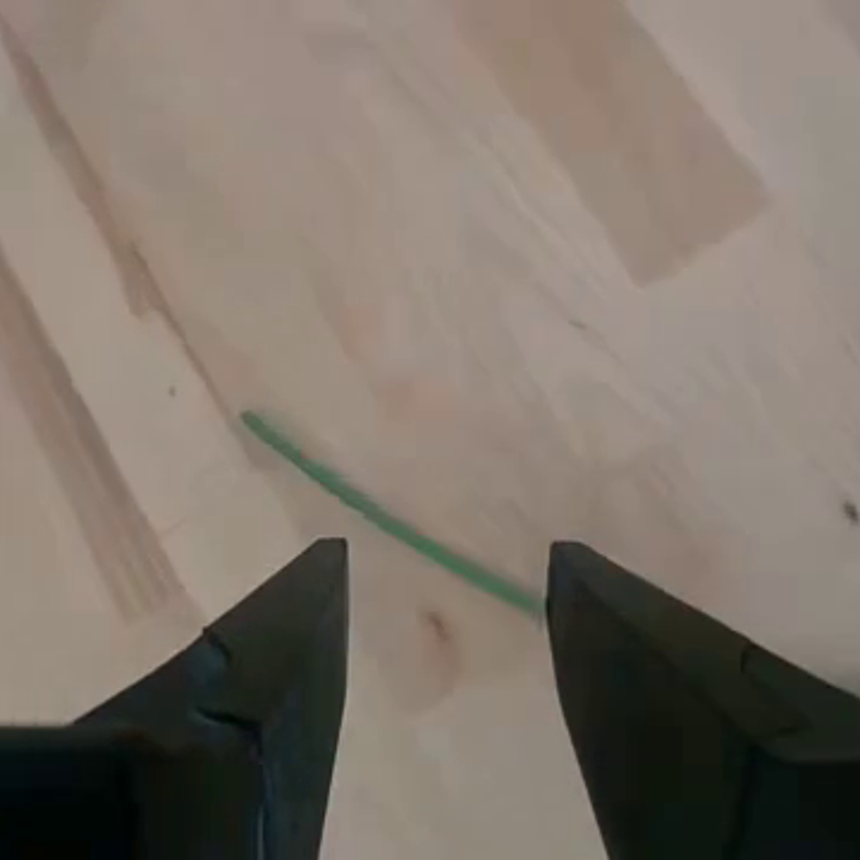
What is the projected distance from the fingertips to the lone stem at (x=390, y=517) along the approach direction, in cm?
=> 13.9cm
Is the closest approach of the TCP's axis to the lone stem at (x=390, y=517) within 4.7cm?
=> No
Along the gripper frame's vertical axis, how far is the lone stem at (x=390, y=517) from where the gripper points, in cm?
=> Down: 6.3cm
